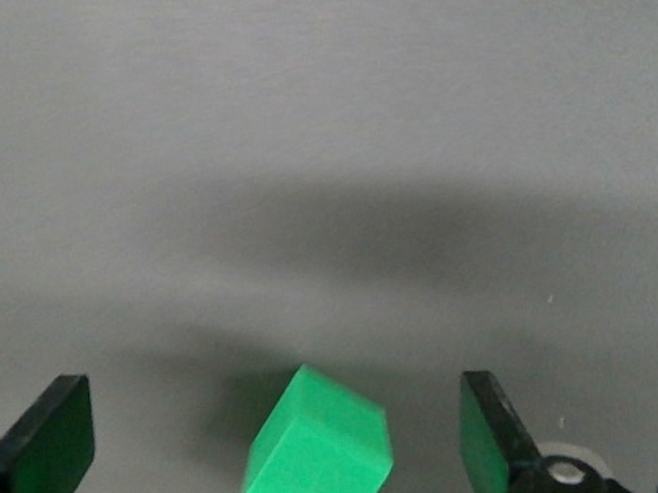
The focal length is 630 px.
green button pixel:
can't see any green button
depth to the green cube:
19.0 cm
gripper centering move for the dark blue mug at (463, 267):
not in this picture
